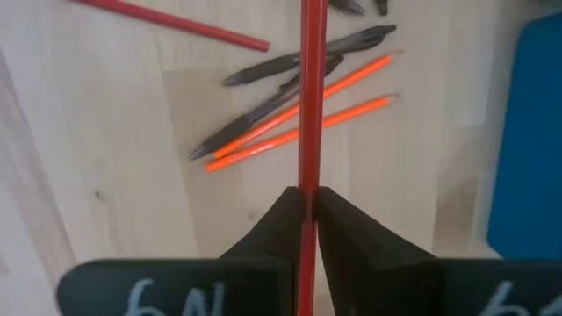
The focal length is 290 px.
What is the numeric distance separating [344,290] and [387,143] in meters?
0.205

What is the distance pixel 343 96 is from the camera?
235mm

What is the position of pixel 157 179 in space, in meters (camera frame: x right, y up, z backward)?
(-0.096, -0.016, -0.223)

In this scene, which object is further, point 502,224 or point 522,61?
point 502,224

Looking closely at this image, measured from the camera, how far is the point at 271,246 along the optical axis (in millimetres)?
63

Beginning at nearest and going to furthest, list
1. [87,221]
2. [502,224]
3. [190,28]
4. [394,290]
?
[394,290] → [190,28] → [87,221] → [502,224]

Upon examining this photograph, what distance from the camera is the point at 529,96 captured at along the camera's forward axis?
0.812 feet

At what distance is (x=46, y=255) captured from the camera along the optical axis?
8.75 inches

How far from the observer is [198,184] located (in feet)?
0.757

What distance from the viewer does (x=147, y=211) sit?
9.00 inches

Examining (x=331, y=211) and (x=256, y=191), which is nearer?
(x=331, y=211)

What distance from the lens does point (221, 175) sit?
23.3 cm

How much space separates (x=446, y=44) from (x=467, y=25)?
0.079 ft

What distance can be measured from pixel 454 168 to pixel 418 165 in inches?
1.67

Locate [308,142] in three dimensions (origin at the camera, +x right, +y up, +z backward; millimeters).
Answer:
(10, 6, -100)

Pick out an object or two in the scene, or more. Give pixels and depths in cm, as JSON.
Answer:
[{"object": "red pencil", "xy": [313, 97], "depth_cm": 9.5}]

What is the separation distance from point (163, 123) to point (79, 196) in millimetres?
86

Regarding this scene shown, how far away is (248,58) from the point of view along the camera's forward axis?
212 millimetres
